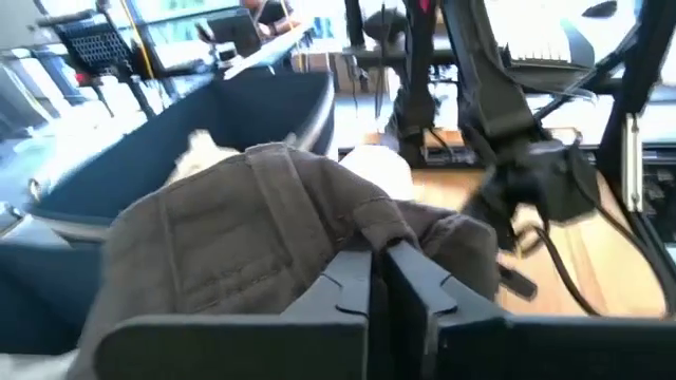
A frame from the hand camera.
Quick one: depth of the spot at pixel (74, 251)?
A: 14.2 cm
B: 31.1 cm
B

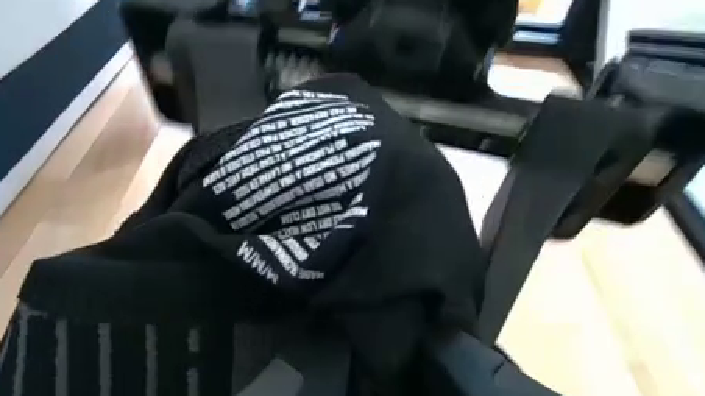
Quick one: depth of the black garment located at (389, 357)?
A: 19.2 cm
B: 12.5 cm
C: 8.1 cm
C

